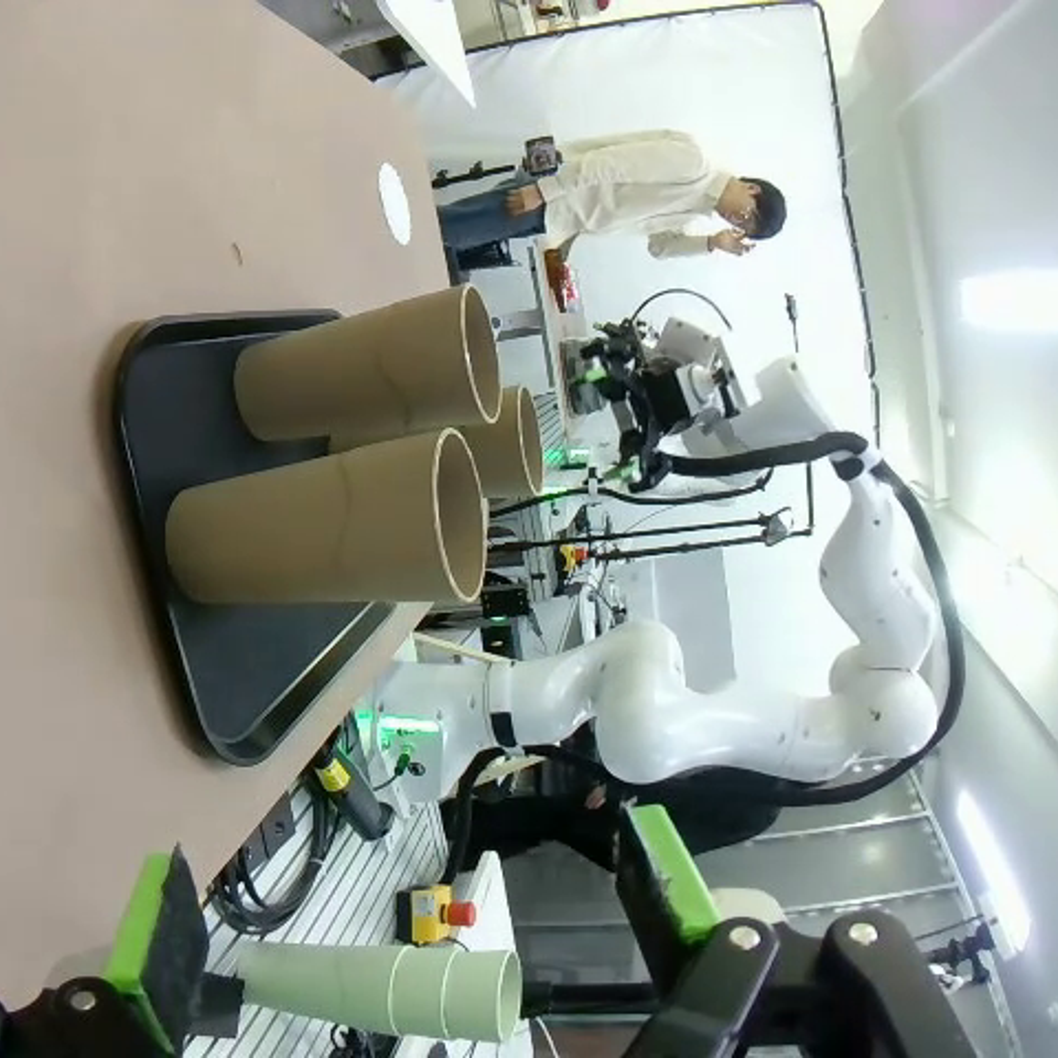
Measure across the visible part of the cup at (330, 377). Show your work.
Real span: about 16.8 cm
Opposite edges: (237, 393), (494, 350)
Span in pixels = sqrt((494 - 237)^2 + (393 - 350)^2) = 261 px
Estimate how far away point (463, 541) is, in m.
0.428
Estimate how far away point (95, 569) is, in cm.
36.7
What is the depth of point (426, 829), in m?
1.120
